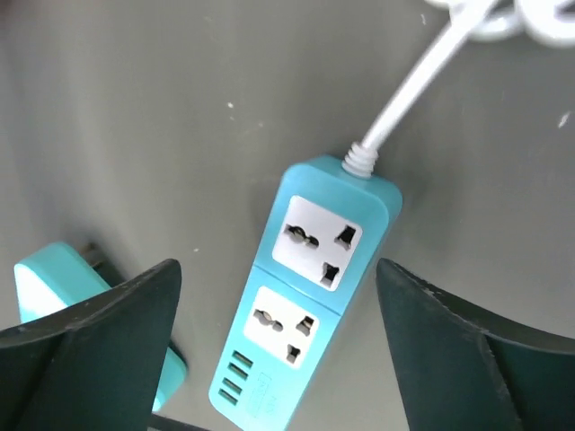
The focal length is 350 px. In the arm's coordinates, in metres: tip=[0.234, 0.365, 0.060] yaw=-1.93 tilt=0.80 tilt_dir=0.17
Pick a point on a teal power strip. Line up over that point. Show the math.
Teal power strip: pixel (323, 235)
Where the gripper would land: (296, 255)
Error right in the image: about 0.014 m
Error up in the image: about 0.012 m
Image right, in the arm's axes = (cos(yaw), sin(yaw)) = (cos(-1.93), sin(-1.93)) = (-0.352, -0.936)
Image up, in the arm's axes = (-sin(yaw), cos(yaw)) = (0.936, -0.352)
Move = error right * image right + error up * image up = 0.014 * (-0.352, -0.936) + 0.012 * (0.936, -0.352) = (0.006, -0.017) m
Target = tip + move = (0.234, 0.365) + (0.006, -0.017) = (0.240, 0.348) m
Length of the move = sqrt(0.006^2 + (-0.017)^2) = 0.018 m
Lined up before the move (within 0.02 m)? 0.018 < 0.02, so yes
